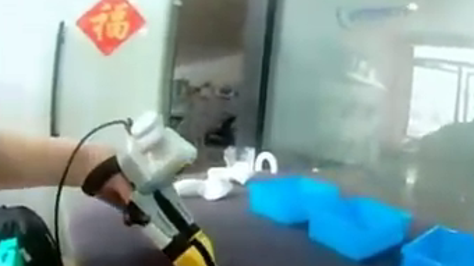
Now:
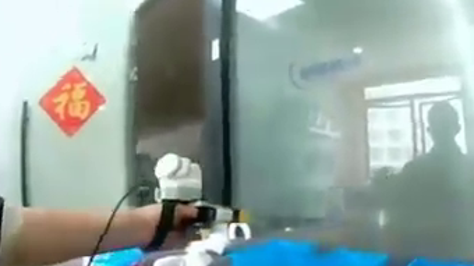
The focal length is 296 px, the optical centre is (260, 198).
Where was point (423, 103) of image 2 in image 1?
[471, 73]
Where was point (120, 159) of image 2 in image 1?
[156, 82]
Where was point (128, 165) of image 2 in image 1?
[164, 88]
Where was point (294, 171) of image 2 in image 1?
[330, 114]
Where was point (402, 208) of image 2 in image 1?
[433, 171]
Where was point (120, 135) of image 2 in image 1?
[158, 58]
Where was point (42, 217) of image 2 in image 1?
moved
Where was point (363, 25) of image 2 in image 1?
out of view
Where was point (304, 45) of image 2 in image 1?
out of view
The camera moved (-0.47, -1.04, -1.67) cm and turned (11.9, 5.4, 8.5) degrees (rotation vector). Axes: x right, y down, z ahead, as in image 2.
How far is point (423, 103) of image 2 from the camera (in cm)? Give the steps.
In image 1: (471, 73)
Lens distortion: too large to triangulate
Estimated depth ~ 61.5 cm
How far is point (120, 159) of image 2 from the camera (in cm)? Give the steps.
In image 1: (156, 82)
Lens distortion: too large to triangulate
Estimated depth ~ 171.0 cm
